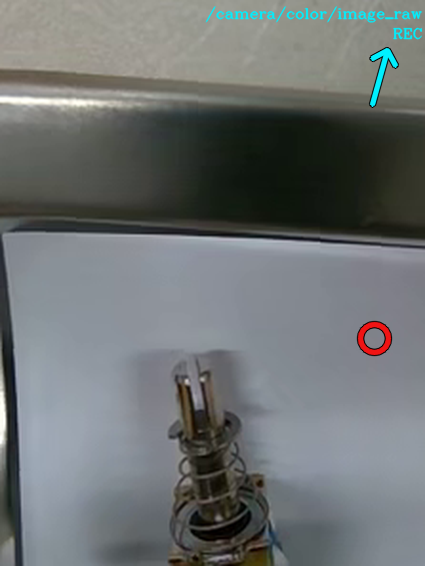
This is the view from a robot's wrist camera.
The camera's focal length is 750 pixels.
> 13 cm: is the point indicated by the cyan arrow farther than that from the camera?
nope
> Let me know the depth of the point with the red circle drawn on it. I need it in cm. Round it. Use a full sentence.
The point with the red circle drawn on it has a depth from the camera of 10 cm.
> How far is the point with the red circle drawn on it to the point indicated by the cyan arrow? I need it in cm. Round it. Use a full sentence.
The direct distance between the point with the red circle drawn on it and the point indicated by the cyan arrow works out to 4 cm.
